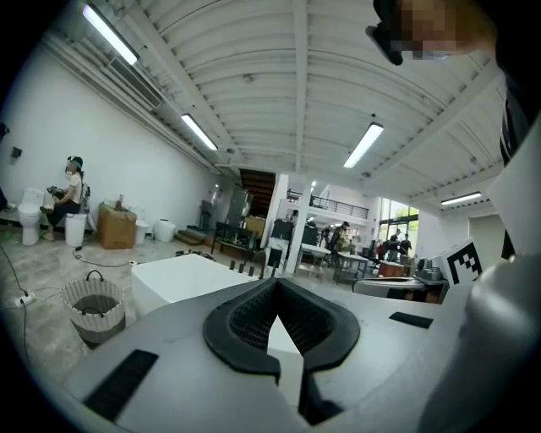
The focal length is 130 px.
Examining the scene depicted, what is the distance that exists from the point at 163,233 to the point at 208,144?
2438 millimetres

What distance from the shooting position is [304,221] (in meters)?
3.28

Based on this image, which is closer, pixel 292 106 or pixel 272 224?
pixel 292 106

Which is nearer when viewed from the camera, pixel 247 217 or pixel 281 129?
pixel 281 129

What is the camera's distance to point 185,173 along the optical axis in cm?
339.8

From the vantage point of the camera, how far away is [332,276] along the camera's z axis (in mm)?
3310

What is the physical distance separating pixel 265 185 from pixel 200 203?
2517 mm

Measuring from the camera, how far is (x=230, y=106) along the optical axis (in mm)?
1767

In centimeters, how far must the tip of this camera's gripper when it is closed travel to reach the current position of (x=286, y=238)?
350.2

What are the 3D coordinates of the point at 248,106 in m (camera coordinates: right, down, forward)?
(-0.452, -1.856, 1.762)

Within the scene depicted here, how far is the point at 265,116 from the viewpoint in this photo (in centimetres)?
193.0

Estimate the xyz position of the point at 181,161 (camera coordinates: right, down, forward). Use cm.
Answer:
(-275.2, -160.8, 312.7)

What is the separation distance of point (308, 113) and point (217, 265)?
2432 mm

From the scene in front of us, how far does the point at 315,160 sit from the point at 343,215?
379.4 centimetres

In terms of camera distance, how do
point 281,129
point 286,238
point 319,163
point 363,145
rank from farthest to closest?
1. point 286,238
2. point 319,163
3. point 281,129
4. point 363,145

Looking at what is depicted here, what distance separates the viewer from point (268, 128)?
2.23 metres

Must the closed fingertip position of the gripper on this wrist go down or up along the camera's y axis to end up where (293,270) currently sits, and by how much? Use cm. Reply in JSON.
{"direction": "down", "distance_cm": 132.7}

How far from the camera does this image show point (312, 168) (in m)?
3.43

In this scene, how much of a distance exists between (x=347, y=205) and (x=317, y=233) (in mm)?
3440

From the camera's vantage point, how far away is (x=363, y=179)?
3.14m

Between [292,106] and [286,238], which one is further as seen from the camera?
[286,238]

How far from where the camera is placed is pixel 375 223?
18.091 ft

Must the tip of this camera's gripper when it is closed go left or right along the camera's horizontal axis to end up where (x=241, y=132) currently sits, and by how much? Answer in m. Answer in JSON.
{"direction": "left", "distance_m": 0.744}

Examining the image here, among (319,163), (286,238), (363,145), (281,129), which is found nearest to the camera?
(363,145)

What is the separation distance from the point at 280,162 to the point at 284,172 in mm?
319

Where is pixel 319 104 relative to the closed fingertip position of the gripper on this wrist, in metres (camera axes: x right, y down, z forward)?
(0.642, -1.672, 1.337)

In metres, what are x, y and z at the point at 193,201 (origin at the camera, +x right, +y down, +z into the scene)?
(-2.810, -0.509, 3.973)
